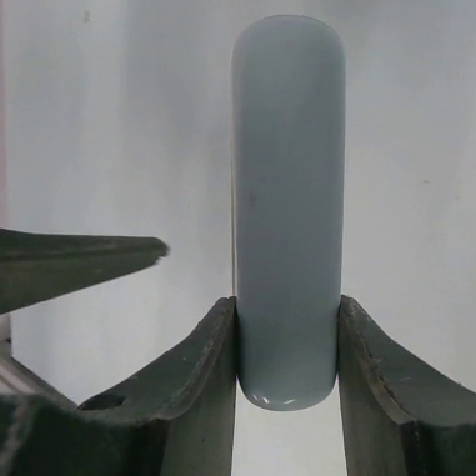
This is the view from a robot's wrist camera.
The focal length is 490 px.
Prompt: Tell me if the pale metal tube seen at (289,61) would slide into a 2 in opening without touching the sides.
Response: Yes

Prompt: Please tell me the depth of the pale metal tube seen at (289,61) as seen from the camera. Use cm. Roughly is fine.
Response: 12 cm

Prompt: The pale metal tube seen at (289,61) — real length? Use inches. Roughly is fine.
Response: 4 in

